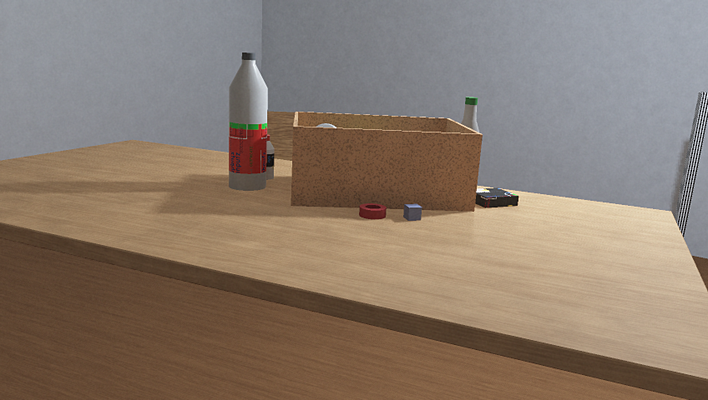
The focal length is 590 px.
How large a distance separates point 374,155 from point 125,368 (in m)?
1.54

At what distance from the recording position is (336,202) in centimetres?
125.4

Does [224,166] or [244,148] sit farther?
[224,166]

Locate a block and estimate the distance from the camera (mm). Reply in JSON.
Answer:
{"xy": [412, 212], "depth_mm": 1182}

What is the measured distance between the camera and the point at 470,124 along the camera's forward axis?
1450 mm

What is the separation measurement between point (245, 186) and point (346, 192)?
0.26m

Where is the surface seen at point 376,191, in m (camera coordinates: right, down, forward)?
(0.047, -0.019, 1.255)

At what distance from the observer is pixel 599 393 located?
223.8 centimetres

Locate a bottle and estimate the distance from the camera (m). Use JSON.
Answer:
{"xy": [247, 127], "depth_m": 1.323}

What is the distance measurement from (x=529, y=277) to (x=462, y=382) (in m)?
1.48

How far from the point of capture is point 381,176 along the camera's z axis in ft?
4.09

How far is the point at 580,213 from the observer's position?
1.31m

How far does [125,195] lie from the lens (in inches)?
49.65

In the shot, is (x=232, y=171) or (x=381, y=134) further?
(x=232, y=171)

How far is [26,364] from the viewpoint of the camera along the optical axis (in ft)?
7.30

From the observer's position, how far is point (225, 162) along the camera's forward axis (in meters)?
1.68

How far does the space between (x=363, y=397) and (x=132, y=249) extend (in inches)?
55.38

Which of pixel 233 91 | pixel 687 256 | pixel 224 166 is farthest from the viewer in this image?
pixel 224 166

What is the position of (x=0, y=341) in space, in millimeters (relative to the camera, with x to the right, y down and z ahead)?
(-1437, 575, 2382)

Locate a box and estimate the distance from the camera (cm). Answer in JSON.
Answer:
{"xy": [495, 198], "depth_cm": 132.3}
